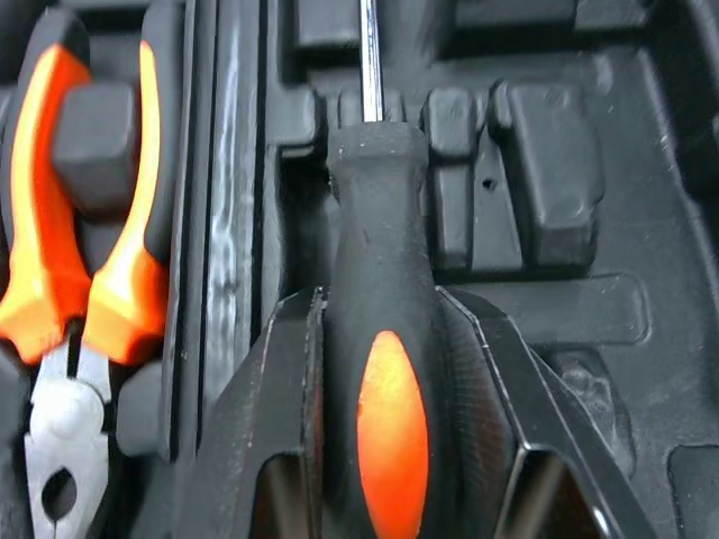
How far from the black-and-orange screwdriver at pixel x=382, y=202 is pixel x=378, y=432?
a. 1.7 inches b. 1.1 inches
a

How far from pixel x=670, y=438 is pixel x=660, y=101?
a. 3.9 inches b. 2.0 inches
a

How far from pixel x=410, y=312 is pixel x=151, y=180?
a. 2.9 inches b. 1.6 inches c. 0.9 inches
a

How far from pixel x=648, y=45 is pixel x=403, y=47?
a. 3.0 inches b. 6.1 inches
a

